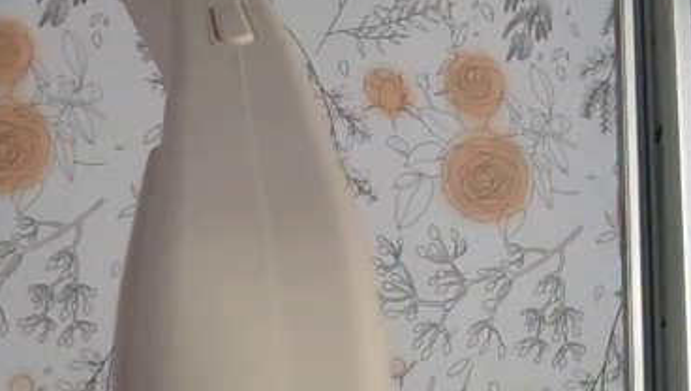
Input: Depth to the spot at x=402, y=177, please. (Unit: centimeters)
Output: 35.2 centimeters.
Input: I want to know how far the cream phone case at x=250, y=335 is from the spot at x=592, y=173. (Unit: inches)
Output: 12.9 inches.
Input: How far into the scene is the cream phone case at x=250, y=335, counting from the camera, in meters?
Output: 0.064 meters.
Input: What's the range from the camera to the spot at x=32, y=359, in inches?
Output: 12.2 inches.
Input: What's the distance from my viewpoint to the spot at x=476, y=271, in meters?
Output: 0.353 meters.
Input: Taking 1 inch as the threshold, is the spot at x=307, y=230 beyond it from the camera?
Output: Yes.
